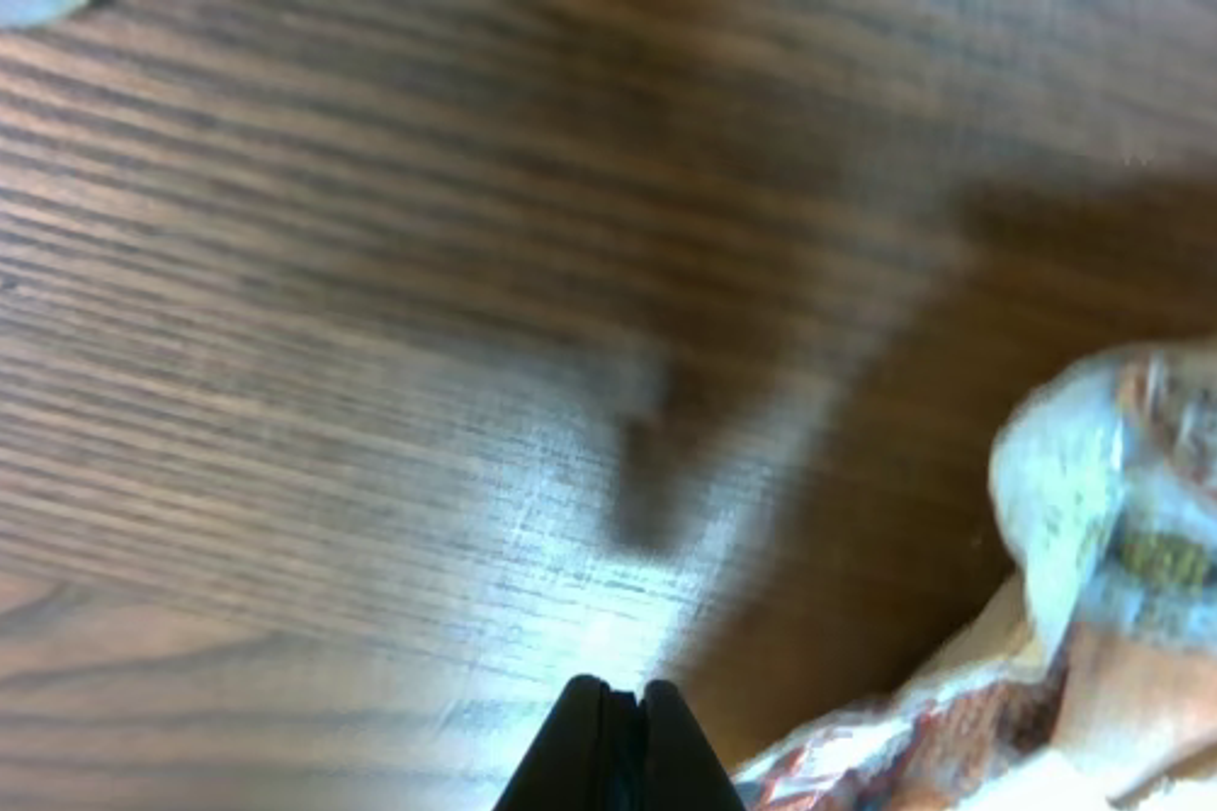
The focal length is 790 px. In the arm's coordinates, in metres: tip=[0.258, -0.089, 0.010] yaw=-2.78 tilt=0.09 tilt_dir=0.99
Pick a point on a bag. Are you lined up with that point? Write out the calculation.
Bag: pixel (1155, 559)
Spot straight below the gripper: (626, 611)
Offset right in the picture ≈ 0.054 m
Offset up in the picture ≈ 0.029 m
Picture right, in the arm's axes = (cos(yaw), sin(yaw)) = (cos(-2.78), sin(-2.78)) = (-0.935, -0.354)
Picture up, in the arm's axes = (-sin(yaw), cos(yaw)) = (0.354, -0.935)
Move = offset right × picture right + offset up × picture up = 0.054 × (-0.935, -0.354) + 0.029 × (0.354, -0.935) = (-0.040, -0.046) m
Target = tip + move = (0.258, -0.089) + (-0.040, -0.046) = (0.218, -0.135) m
Distance to move = √((-0.040)² + (-0.046)²) = 0.061 m
Lined up (within 0.02 m)? 0.061 ≥ 0.02, so no
